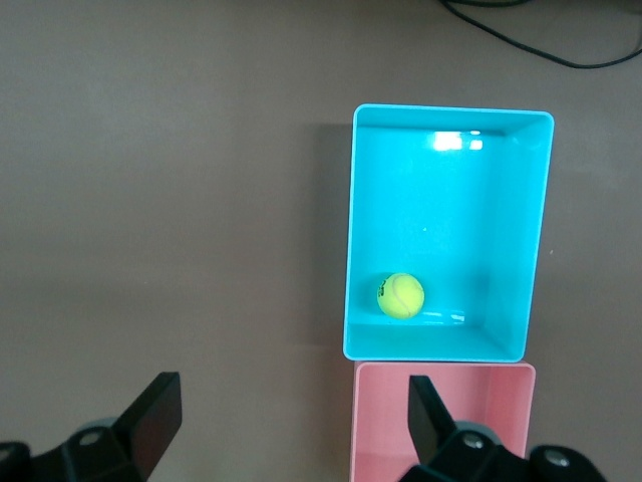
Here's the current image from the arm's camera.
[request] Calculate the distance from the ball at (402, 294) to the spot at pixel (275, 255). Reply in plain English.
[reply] The 3D distance between the ball at (402, 294) and the spot at pixel (275, 255) comes to 192 mm.
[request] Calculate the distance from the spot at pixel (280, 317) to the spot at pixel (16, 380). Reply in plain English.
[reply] The 3D distance between the spot at pixel (280, 317) and the spot at pixel (16, 380) comes to 422 mm.
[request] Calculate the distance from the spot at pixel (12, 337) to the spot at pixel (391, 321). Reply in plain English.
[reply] The 3D distance between the spot at pixel (12, 337) and the spot at pixel (391, 321) comes to 578 mm.
